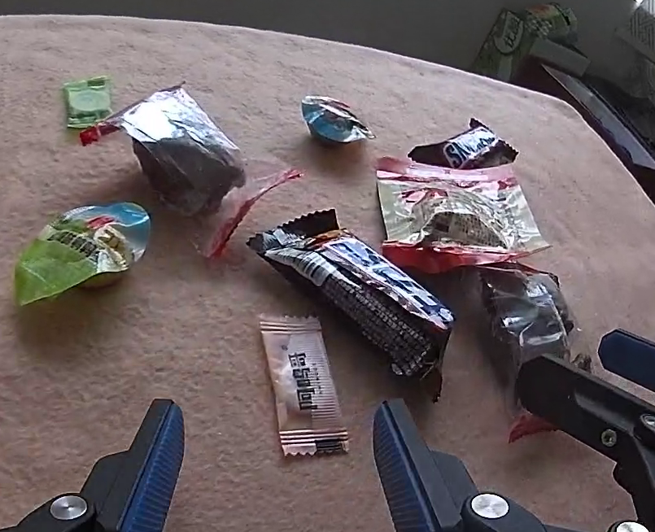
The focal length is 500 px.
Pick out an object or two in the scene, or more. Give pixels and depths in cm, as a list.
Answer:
- pink sachet (303, 383): 15.4 cm

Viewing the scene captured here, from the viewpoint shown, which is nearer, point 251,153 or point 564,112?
point 251,153

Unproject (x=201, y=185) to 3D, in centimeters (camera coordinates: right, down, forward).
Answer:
(-4.6, -3.0, 17.9)

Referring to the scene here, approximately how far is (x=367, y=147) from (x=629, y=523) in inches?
9.26

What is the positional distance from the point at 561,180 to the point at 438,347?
255mm

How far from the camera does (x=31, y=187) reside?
0.17 meters

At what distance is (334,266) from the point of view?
17.3 cm

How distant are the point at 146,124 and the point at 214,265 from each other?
0.195 ft

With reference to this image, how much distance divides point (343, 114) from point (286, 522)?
0.20 metres

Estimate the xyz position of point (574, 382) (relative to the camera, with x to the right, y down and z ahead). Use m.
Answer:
(0.073, 0.033, 0.131)

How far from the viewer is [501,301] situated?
185mm

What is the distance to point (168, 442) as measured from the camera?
9.9 cm

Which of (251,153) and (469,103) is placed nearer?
(251,153)

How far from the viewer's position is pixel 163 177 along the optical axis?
18.3 centimetres

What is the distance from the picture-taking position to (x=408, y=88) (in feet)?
1.15

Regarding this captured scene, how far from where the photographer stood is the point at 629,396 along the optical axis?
0.388 feet

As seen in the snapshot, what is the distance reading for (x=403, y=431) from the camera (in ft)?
0.33

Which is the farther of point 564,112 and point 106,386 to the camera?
point 564,112
